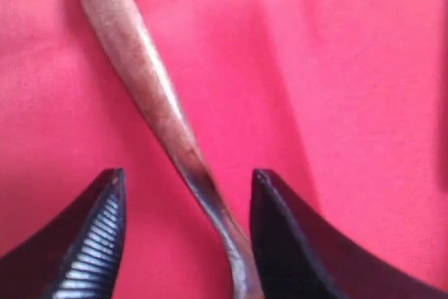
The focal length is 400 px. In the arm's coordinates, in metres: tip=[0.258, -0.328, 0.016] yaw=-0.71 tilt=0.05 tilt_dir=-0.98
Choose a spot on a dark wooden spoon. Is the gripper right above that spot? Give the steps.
Dark wooden spoon: at (144, 78)
Spot straight below the gripper: (189, 168)
Error right in the picture ≈ -0.014 m
Error up in the picture ≈ 0.032 m
Picture right, in the arm's axes = (cos(yaw), sin(yaw)) = (cos(-0.71), sin(-0.71)) = (0.758, -0.652)
Picture up, in the arm's axes = (-sin(yaw), cos(yaw)) = (0.652, 0.758)
Move = error right × picture right + error up × picture up = -0.014 × (0.758, -0.652) + 0.032 × (0.652, 0.758) = (0.010, 0.033) m
Target = tip + move = (0.258, -0.328) + (0.010, 0.033) = (0.268, -0.295) m
Distance to move = √(0.010² + 0.033²) = 0.034 m
Lined up (within 0.02 m)? 0.034 ≥ 0.02, so no
